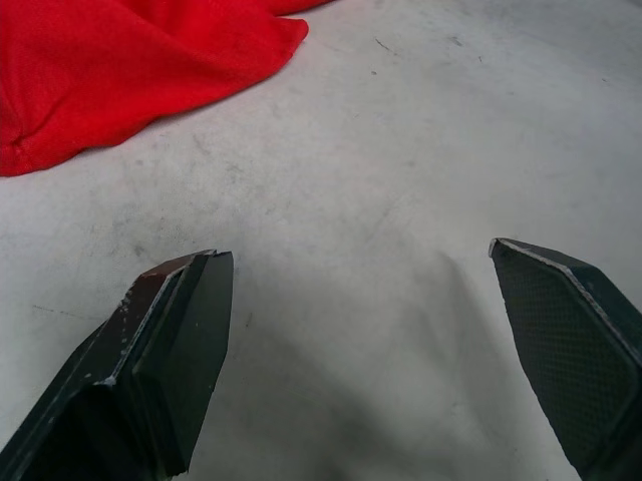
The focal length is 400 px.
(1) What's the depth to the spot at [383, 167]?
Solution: About 13.8 cm.
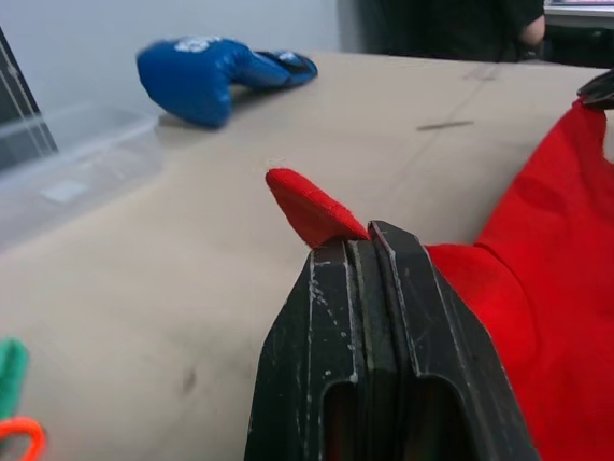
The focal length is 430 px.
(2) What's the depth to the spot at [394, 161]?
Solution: About 43.6 cm.
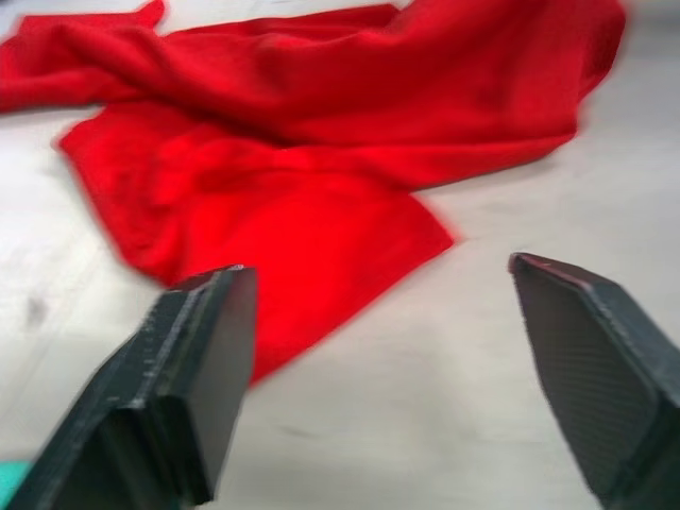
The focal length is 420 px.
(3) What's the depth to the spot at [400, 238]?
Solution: About 16.9 cm.
